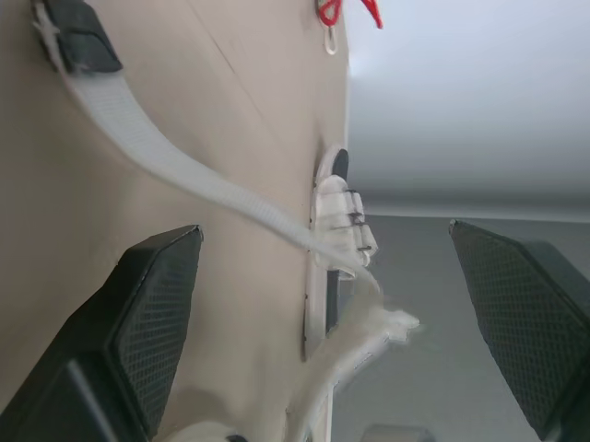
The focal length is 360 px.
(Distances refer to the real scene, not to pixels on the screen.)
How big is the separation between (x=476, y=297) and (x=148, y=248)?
0.080 m

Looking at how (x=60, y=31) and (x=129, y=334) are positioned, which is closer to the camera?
(x=129, y=334)

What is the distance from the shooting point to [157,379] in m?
0.069

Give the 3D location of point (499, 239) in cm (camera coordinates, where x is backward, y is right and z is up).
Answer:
(-7.9, 4.5, -0.5)

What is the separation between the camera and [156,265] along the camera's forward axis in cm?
7.0

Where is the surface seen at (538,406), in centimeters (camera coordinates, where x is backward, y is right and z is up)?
(-6.7, 4.5, -3.6)

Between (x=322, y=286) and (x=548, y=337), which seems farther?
(x=322, y=286)

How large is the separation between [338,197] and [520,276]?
305 mm

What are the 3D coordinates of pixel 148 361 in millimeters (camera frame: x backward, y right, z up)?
(-65, -28, -27)

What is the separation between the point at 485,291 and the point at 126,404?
0.080m

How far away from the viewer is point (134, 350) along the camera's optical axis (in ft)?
0.198

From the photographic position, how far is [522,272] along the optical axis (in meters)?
0.071

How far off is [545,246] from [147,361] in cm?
8.1

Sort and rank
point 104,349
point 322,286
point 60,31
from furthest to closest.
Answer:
point 322,286
point 60,31
point 104,349

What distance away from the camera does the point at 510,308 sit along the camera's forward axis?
7.5cm

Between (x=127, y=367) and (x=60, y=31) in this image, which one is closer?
(x=127, y=367)

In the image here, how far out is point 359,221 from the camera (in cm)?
38.6

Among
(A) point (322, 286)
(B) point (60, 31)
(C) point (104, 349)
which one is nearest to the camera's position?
(C) point (104, 349)

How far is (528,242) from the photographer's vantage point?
7.3 centimetres

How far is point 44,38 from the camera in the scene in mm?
85

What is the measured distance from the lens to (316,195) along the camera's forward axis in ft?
1.252

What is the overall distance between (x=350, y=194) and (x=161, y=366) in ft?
1.071
